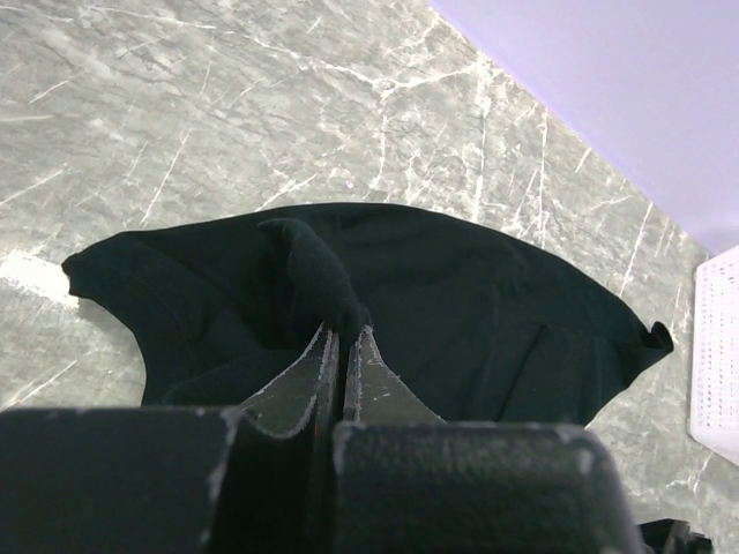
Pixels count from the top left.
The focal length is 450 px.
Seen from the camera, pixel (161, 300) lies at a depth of thirty centimetres.
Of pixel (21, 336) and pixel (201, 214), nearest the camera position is pixel (21, 336).
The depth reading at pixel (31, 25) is thirty-two centimetres.
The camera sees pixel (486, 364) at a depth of forty-four centimetres.
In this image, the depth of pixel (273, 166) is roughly thirty-nine centimetres.
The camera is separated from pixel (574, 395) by fifty centimetres.
